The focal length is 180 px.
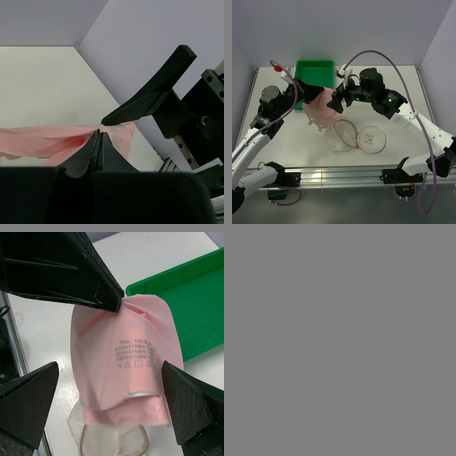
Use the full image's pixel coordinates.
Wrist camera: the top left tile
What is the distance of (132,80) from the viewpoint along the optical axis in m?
0.843

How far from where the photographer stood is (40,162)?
475 millimetres

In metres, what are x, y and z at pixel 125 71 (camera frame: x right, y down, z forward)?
(0.063, -0.186, 0.848)

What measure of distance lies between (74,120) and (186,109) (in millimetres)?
482

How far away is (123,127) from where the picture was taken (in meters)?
0.209

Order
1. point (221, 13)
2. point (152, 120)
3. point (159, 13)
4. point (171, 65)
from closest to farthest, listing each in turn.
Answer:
1. point (171, 65)
2. point (221, 13)
3. point (159, 13)
4. point (152, 120)

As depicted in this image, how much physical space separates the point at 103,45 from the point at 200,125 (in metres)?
0.758

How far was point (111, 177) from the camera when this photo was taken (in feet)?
0.106

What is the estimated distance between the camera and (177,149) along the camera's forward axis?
0.824 metres

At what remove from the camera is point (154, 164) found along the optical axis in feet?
2.531

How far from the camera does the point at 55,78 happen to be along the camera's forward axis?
0.694 m

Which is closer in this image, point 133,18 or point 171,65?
point 171,65

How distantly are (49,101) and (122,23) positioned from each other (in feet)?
1.539

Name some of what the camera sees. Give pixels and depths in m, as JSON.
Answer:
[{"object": "pink fabric", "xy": [39, 140], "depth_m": 0.168}]

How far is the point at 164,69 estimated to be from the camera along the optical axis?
19.4cm

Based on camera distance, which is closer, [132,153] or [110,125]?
[110,125]

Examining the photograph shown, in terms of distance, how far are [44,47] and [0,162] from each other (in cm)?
52.0

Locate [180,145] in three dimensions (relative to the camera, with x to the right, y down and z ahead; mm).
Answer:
(83, 41, 222)
